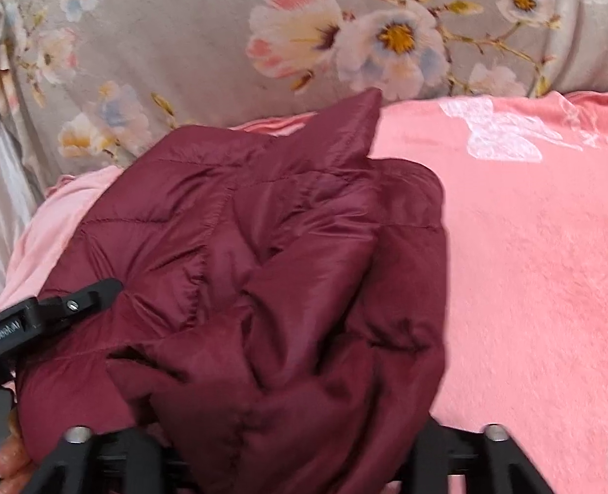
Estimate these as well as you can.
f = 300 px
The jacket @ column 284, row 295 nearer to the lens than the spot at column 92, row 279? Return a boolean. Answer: True
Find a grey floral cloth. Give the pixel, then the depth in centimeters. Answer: column 284, row 25, 41.7 cm
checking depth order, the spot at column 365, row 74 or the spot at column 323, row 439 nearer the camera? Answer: The spot at column 323, row 439.
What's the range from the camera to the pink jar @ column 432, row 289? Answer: No pink jar visible.
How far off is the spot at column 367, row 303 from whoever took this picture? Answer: Roughly 10.0 cm.
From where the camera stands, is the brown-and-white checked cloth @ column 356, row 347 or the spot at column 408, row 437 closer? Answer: Not in this picture.
